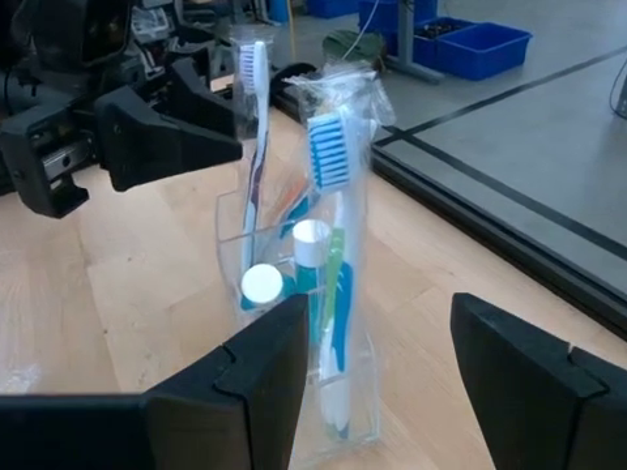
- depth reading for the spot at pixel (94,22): 9 inches
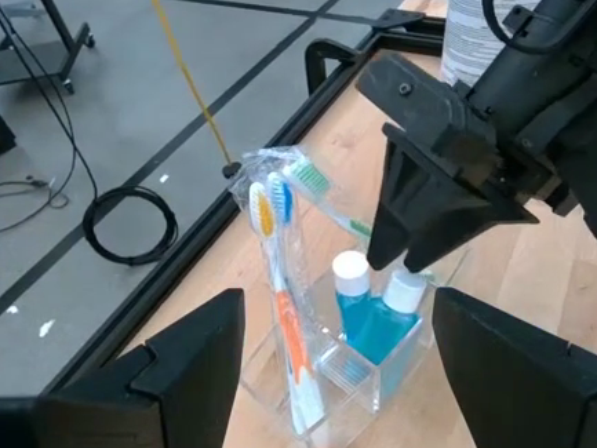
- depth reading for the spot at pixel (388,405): 12 inches
